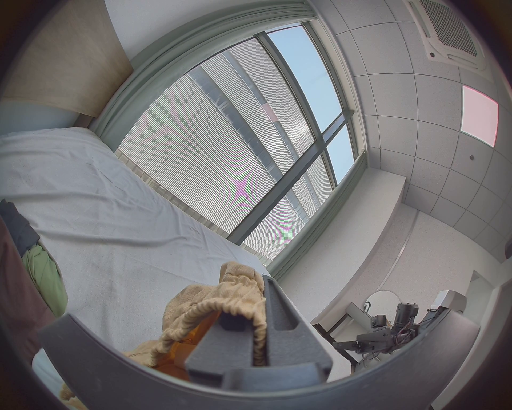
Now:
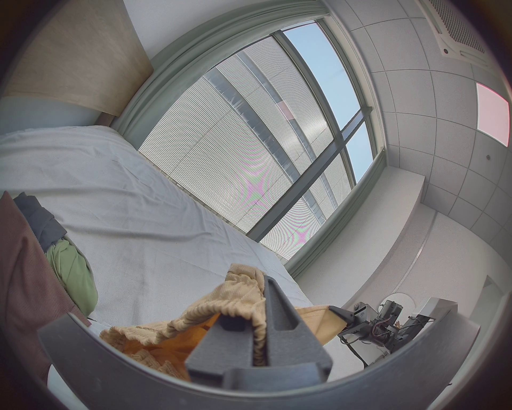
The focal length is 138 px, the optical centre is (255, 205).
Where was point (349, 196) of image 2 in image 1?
[330, 197]
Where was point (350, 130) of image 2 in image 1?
[331, 132]
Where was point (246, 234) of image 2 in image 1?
[227, 236]
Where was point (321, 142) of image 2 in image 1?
[304, 144]
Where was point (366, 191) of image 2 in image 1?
[347, 192]
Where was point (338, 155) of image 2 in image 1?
[319, 157]
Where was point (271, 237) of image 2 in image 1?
[255, 238]
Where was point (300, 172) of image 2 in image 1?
[283, 174]
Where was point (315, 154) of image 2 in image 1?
[298, 156]
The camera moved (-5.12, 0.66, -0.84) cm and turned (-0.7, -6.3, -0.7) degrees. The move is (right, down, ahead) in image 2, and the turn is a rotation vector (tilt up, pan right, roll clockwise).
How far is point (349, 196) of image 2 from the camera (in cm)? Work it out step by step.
Same point in image 1: (330, 197)
Lens distortion: too large to triangulate
Depth ≈ 180.7 cm
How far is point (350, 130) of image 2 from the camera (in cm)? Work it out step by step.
Same point in image 1: (331, 132)
Lens distortion: too large to triangulate
Depth ≈ 147.9 cm
